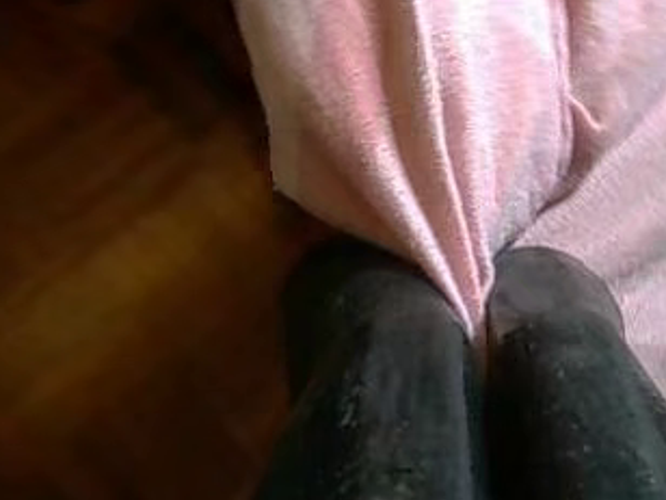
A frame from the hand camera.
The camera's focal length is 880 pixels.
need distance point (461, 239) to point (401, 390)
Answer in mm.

approximately 22 millimeters

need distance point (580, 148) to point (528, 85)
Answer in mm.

approximately 14 millimeters

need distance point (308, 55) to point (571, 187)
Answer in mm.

approximately 39 millimeters

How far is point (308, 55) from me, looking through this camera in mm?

approximately 83 millimeters

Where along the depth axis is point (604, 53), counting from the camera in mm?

approximately 104 millimeters

